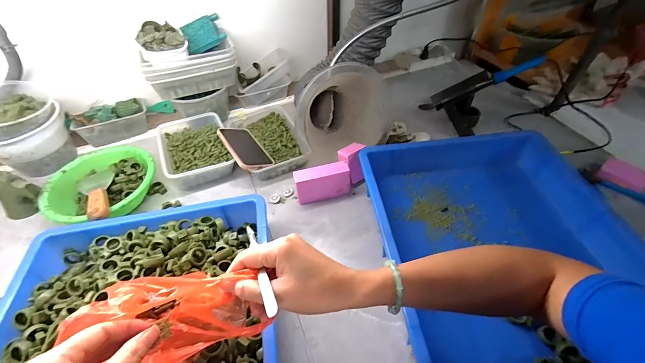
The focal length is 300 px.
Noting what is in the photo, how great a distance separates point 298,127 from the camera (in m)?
0.615

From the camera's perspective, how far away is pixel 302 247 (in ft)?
0.971

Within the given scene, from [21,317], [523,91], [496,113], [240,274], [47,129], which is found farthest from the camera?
[523,91]

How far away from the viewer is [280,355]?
0.427 meters

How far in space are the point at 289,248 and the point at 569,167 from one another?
1.868 ft

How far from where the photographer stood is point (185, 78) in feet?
2.441

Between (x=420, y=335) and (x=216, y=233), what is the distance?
343mm

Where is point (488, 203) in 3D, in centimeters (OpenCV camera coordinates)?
(32.1, 4.2, 58.7)

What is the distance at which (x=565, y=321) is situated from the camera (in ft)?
0.912

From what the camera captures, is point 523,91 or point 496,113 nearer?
point 496,113

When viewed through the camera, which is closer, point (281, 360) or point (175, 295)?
point (175, 295)

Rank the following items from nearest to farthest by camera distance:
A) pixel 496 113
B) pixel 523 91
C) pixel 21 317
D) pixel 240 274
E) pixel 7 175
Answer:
pixel 240 274 < pixel 21 317 < pixel 7 175 < pixel 496 113 < pixel 523 91

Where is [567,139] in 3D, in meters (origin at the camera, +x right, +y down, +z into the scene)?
(0.683, -0.117, 0.847)

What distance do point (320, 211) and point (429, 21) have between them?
2.668ft

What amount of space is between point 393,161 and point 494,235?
0.230 m

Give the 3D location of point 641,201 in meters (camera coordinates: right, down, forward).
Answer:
(0.617, 0.039, 0.586)

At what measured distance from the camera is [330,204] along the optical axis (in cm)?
62.3

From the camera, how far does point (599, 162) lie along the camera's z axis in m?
0.653

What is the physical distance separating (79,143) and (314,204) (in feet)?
2.063

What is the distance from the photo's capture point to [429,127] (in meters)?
0.771

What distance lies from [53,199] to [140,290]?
424mm

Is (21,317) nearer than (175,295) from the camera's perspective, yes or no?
No

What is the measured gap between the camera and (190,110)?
0.777m
